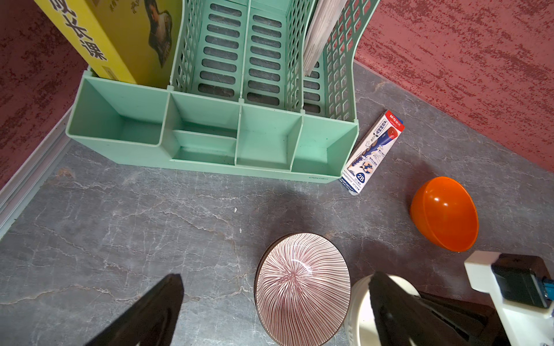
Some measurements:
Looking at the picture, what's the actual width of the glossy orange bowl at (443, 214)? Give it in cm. About 11.9 cm, judging by the image.
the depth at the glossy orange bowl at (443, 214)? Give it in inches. Roughly 13.9 in from the viewpoint.
